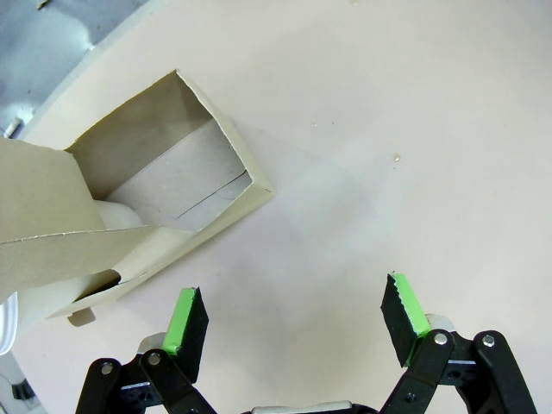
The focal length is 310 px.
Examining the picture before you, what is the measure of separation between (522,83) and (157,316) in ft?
1.337

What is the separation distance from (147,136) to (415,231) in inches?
8.58

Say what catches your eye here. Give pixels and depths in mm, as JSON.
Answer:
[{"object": "carrier", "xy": [172, 172], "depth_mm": 259}]

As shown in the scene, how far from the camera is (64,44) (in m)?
0.974

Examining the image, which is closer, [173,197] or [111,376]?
[111,376]

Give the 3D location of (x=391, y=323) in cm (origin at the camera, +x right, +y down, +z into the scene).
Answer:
(4.9, 4.8, 12.1)

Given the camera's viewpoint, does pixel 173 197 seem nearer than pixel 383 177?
No

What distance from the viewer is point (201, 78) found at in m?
0.261

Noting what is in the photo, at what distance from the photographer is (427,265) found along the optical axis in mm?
224

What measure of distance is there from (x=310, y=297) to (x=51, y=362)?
32.0 cm

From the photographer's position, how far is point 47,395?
274 millimetres

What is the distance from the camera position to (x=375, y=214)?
0.233 m

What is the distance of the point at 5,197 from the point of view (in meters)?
0.094

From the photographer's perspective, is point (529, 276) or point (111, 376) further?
point (529, 276)

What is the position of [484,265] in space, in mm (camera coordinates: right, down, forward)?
(172, 44, 216)

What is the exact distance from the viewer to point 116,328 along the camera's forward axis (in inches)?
10.27

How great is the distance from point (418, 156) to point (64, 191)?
9.70 inches

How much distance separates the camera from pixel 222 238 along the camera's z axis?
250 mm
